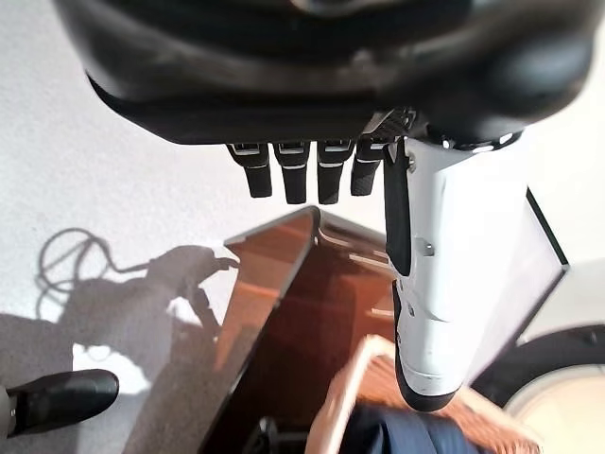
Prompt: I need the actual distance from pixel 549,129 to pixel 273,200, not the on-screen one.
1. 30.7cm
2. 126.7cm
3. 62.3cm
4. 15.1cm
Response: 2

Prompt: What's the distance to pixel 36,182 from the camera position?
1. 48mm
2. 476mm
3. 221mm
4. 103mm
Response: 2

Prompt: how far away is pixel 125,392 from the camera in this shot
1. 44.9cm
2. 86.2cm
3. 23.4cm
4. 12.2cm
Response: 1

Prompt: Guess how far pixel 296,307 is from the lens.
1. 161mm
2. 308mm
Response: 2

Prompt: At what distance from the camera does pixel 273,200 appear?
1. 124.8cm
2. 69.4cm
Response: 2

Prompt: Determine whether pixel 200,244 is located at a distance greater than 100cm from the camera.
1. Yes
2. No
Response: 2

